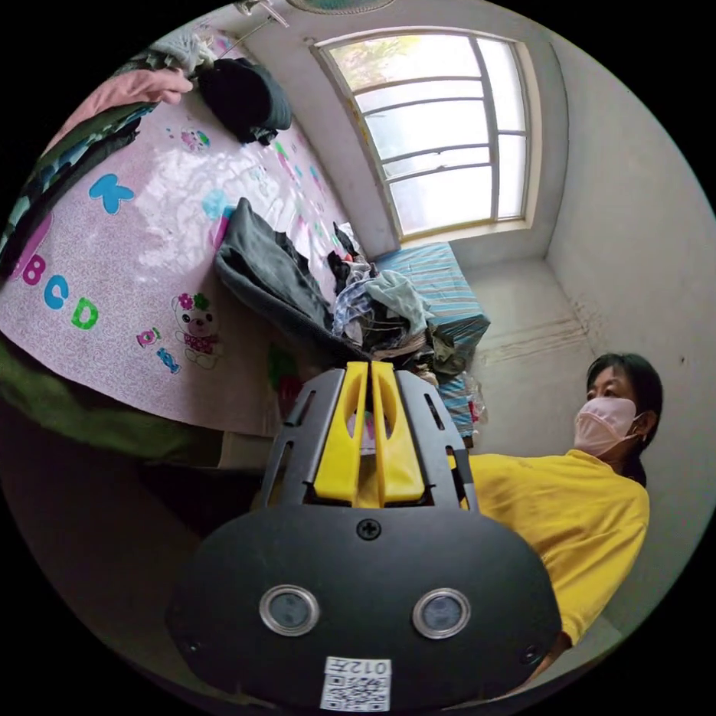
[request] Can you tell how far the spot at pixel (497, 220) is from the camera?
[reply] That's 99.9 in.
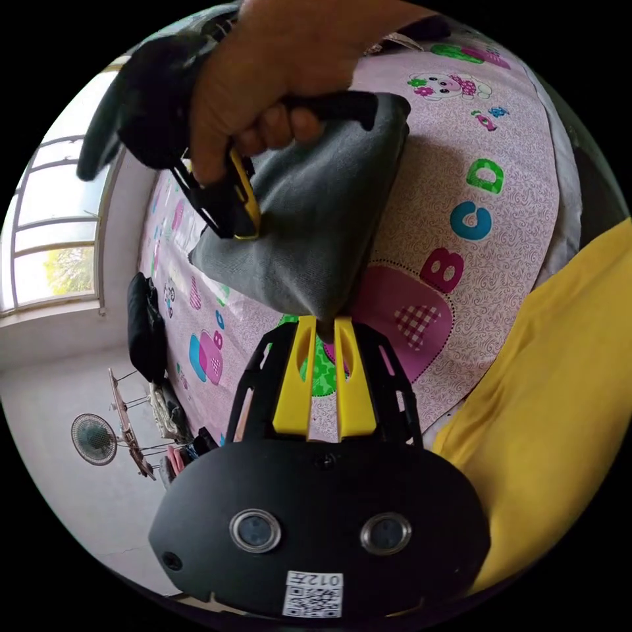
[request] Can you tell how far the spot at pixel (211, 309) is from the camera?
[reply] That's 17.9 in.
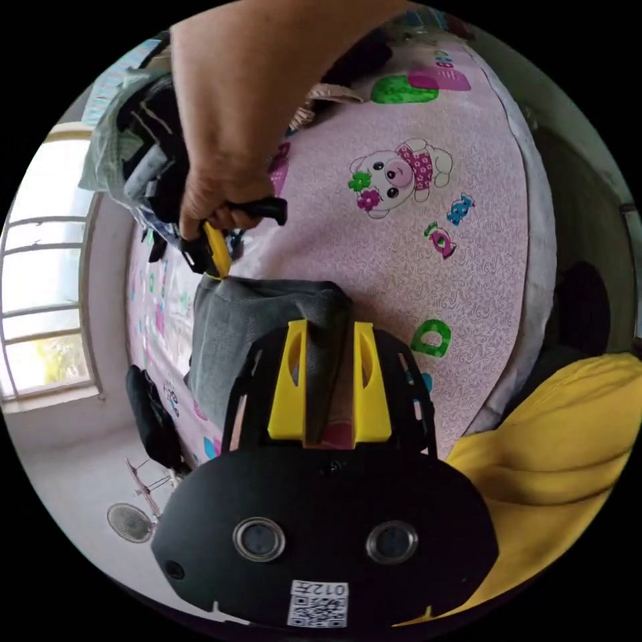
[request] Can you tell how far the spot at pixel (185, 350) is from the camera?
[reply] That's 21.6 in.
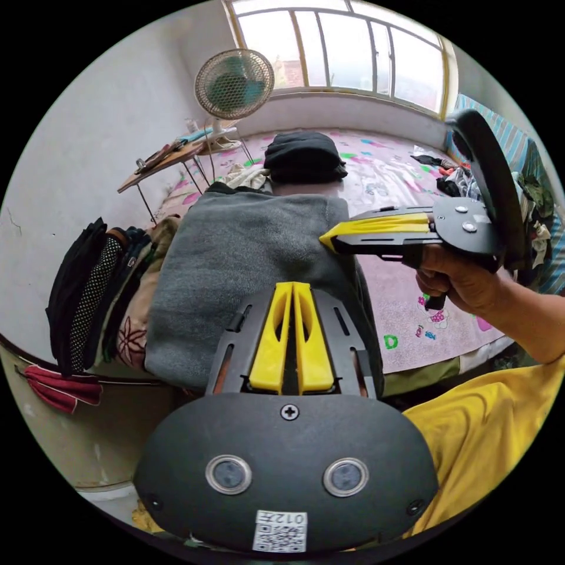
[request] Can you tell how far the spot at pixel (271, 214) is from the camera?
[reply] That's 10.9 in.
